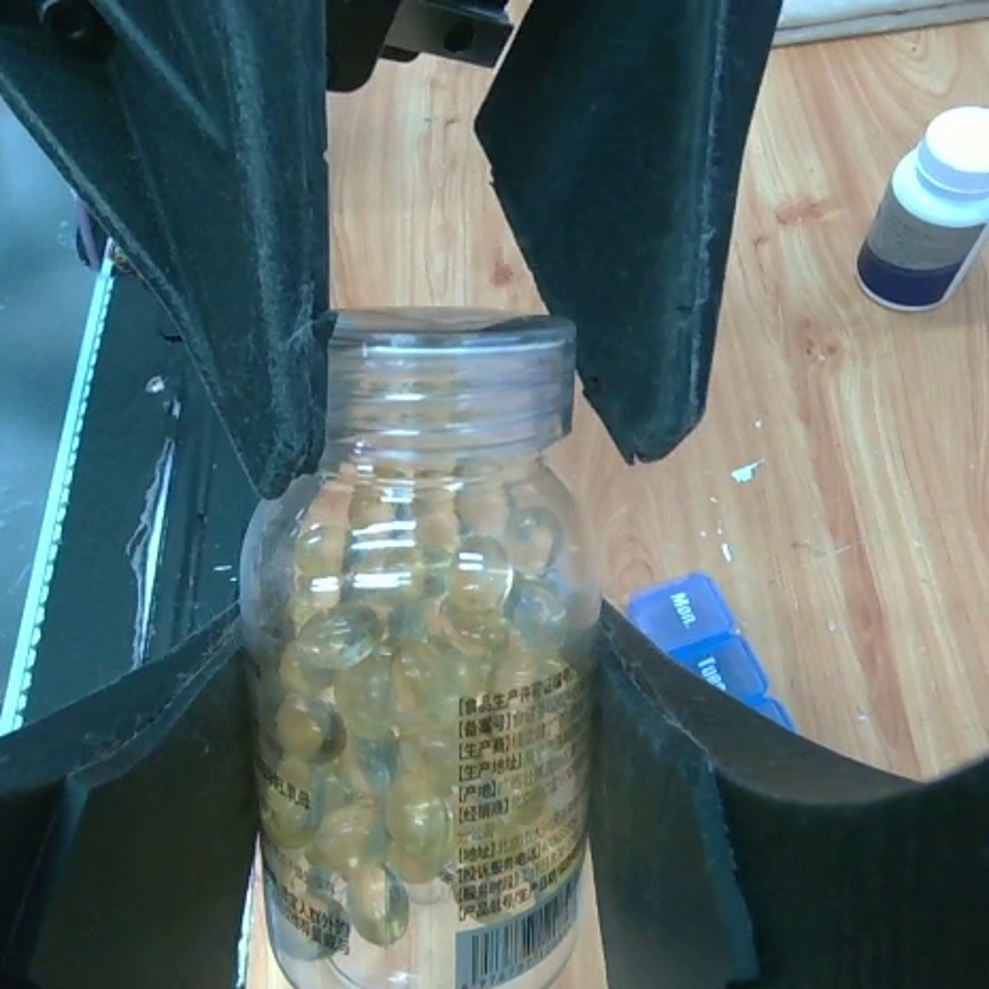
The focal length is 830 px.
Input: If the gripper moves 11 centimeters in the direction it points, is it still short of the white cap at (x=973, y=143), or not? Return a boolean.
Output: true
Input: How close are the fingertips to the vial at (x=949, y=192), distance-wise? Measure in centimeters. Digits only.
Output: 33.9
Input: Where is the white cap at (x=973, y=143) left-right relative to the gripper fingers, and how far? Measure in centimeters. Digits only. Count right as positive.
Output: 22.3
